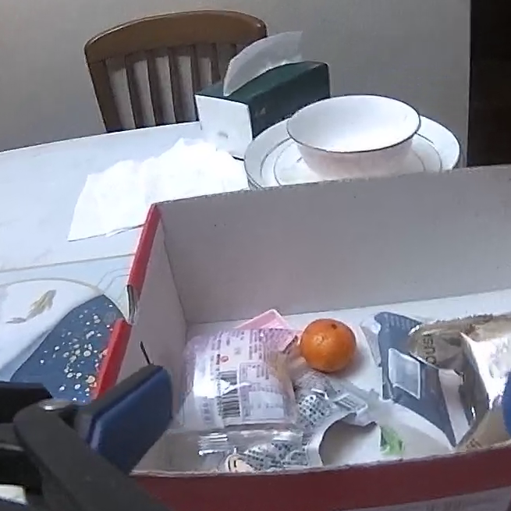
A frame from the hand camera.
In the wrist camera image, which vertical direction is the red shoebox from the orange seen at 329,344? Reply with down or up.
Up.

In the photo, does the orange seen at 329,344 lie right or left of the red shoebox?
Left.

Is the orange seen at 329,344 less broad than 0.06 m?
Yes.

